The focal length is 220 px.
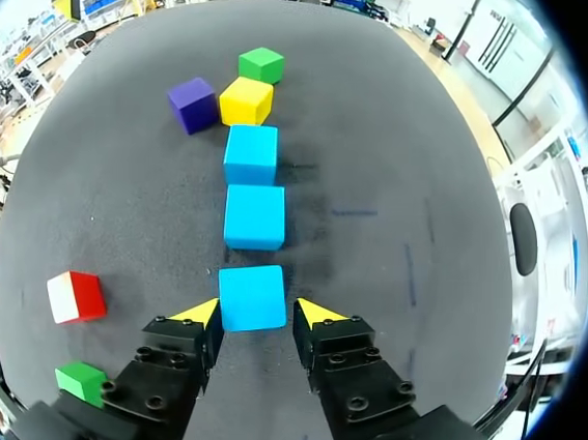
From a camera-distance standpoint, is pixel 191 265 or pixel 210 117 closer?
pixel 191 265

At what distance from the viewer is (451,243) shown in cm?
16.1

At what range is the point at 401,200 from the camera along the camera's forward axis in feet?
0.54

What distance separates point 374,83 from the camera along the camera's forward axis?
0.22 meters

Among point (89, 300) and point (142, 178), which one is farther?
point (142, 178)

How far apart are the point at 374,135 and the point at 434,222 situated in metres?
0.09

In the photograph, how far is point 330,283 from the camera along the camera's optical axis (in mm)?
133

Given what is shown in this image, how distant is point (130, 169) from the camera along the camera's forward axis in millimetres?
132

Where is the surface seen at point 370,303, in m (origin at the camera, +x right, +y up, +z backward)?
(0.052, -0.055, -0.133)

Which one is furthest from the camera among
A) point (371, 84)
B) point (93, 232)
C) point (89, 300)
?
point (371, 84)

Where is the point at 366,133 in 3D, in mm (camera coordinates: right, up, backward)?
(68, 78, -181)

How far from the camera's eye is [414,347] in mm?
127

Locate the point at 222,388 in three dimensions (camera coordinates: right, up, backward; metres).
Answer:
(-0.040, -0.104, -0.099)

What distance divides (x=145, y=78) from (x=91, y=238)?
190 millimetres

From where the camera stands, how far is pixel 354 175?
0.16m

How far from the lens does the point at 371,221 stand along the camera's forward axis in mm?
152

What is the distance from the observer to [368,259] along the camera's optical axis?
5.60 inches

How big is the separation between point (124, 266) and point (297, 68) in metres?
0.25

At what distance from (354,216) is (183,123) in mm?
144

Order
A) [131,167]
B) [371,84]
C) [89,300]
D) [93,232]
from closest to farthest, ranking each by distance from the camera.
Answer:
[89,300] < [93,232] < [131,167] < [371,84]

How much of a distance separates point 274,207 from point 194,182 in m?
0.07
